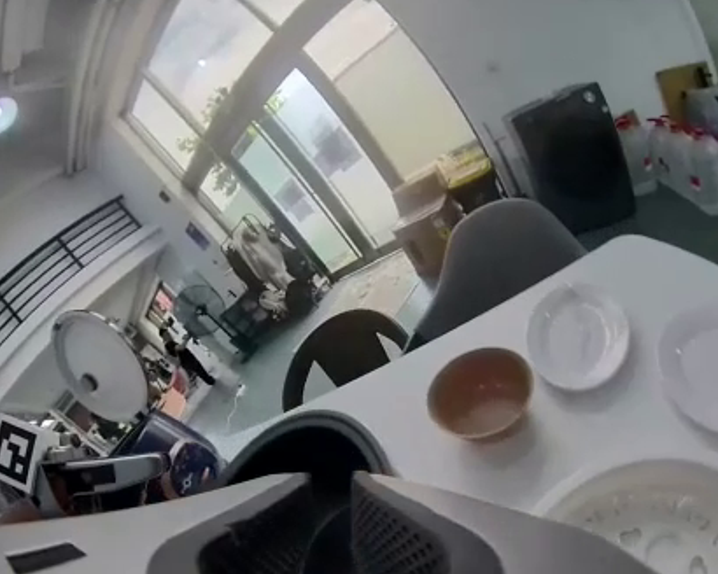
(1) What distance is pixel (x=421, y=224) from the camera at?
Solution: In this image, the depth of pixel (x=421, y=224) is roughly 236 cm.
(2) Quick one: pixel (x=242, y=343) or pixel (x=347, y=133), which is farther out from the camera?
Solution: Ranking pixel (x=347, y=133) and pixel (x=242, y=343) by depth, the farther comes out as pixel (x=242, y=343).
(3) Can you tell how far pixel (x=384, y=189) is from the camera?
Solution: Along the camera's viewing axis, pixel (x=384, y=189) is 329 cm out.
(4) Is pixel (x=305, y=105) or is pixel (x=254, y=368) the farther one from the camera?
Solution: Between pixel (x=305, y=105) and pixel (x=254, y=368), the one lying at greater depth is pixel (x=254, y=368).
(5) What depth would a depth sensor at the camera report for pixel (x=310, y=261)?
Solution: Pixel (x=310, y=261) lies at roughly 391 cm from the camera.
